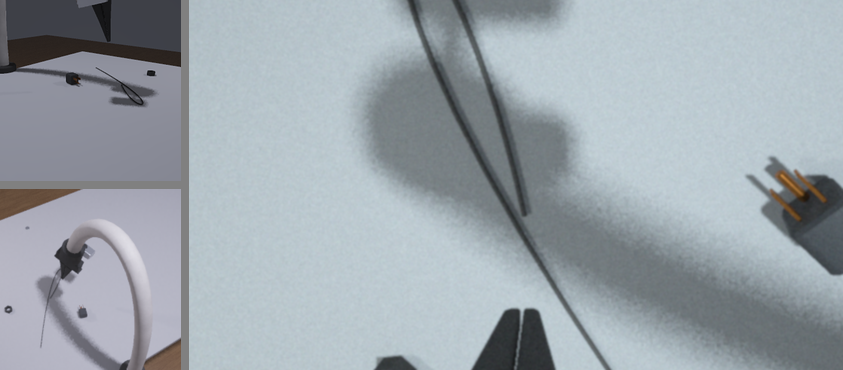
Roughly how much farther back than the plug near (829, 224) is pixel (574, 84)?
Approximately 4.3 cm.

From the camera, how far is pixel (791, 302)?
Approximately 23.5 cm.

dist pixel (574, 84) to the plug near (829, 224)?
Approximately 12.6 cm.

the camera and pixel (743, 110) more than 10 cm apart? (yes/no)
Yes.

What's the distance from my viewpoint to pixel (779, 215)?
Approximately 22.1 cm.

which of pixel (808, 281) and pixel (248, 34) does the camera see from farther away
Pixel (248, 34).

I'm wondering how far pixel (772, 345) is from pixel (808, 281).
Approximately 4.3 cm.

